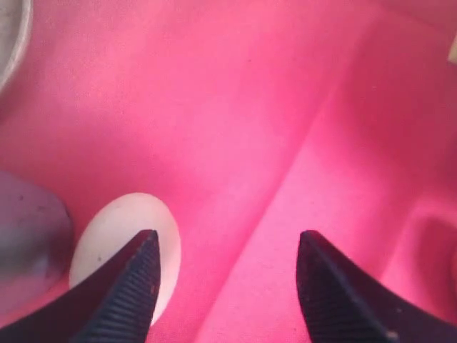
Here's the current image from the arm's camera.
### Which way should you move, and how far in each direction, so you point directly at the egg at pixel x=133, y=212? Roughly is fine.
37 mm to the left, 6 mm up.

### If the hand keeps moving straight where it points, how far until the fingertips are level with the egg at pixel x=133, y=212? Roughly is fine.
20 mm.

